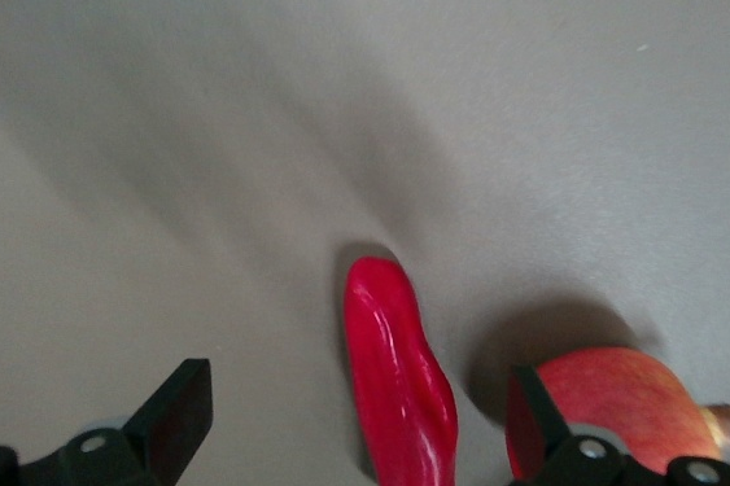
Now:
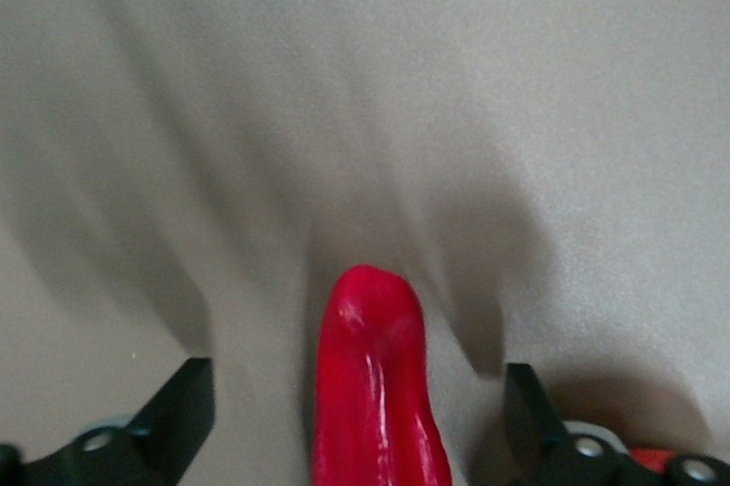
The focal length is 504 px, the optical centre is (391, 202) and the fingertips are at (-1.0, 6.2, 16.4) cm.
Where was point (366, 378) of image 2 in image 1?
[379, 331]
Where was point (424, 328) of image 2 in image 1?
[414, 292]
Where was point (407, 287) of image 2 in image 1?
[397, 266]
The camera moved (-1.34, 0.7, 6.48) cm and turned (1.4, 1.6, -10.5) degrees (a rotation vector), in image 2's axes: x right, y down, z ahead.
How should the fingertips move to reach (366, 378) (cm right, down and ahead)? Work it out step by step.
Same point in image 1: (379, 331)
Lens distortion: small
With the camera's turn undone = (379, 331) rotated by (-1.4, -1.6, 10.5) degrees = (340, 339)
Disparity in y = 339 - 378 = -39 px
Pixels from centre = 339 - 202 = 137 px
Depth = (focal length * move down - pixels from centre * move ahead) / disparity = (504 * 0.7 - 137 * 6.48) / (-39) = (352.8 - 887.76) / (-39) = -534.96 / (-39) = 13.7 cm
Right of the camera = (x - centre x) * depth / focal length = (366 - 391) * 13.7 / 504 = -0.7 cm
Down from the camera = (y - centre y) * depth / focal length = (378 - 202) * 13.7 / 504 = 4.8 cm
From the fingertips = (right, down, depth) - fingertips = (-0.7, 4.8, 13.7) - (-1.0, 6.2, 16.4) = (0.3, -1.4, -2.7) cm
Is that point where the fingertips would close? maybe
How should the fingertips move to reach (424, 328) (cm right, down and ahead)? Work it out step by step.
Same point in image 1: (414, 292)
Lens distortion: small
With the camera's turn undone = (414, 292) rotated by (-1.4, -1.6, 10.5) degrees = (382, 306)
Disparity in x = 382 - 424 = -42 px
Pixels from centre = 382 - 391 = -9 px
Depth = (focal length * move right - pixels from centre * move ahead) / disparity = (504 * (-1.34) - (-9) * 6.48) / (-42) = (-675.36 - (-58.32)) / (-42) = -617.04 / (-42) = 14.7 cm
Right of the camera = (x - centre x) * depth / focal length = (424 - 391) * 14.7 / 504 = 1.0 cm
Down from the camera = (y - centre y) * depth / focal length = (328 - 202) * 14.7 / 504 = 3.7 cm
From the fingertips = (right, down, depth) - fingertips = (1.0, 3.7, 14.7) - (-1.0, 6.2, 16.4) = (2.0, -2.5, -1.7) cm
Is that point where the fingertips would close? no
